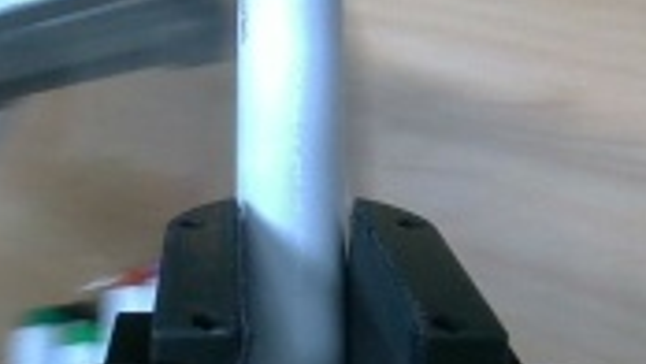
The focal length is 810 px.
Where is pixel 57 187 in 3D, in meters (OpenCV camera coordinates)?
(-0.118, 0.002, 0.347)

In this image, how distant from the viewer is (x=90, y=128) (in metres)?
0.358

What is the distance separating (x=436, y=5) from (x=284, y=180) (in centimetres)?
24.0

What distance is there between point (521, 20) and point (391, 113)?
5.8 centimetres

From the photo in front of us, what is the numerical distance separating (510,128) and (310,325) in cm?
21.3

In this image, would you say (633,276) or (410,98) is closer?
(633,276)

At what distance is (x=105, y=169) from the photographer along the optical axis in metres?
0.344

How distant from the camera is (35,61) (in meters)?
0.222

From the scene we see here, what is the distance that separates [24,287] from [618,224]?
0.229 m

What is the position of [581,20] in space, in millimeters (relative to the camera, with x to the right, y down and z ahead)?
(91, -57, 310)

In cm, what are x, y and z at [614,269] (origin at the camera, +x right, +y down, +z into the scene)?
(8.9, 2.8, 26.4)

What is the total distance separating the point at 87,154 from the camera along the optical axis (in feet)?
1.151

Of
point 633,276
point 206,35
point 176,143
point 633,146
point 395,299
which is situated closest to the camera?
point 395,299

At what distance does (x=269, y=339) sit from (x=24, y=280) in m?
0.263

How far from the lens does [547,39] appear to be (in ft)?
1.018

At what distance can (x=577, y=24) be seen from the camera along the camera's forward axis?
309 millimetres

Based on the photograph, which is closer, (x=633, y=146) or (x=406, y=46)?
(x=633, y=146)

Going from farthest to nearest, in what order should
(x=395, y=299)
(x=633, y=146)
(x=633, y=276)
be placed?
(x=633, y=146) > (x=633, y=276) > (x=395, y=299)

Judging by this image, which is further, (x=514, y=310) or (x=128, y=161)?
(x=128, y=161)

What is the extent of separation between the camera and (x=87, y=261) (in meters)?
0.324

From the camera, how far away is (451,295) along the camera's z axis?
0.272 ft

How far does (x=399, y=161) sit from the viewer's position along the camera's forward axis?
11.95 inches
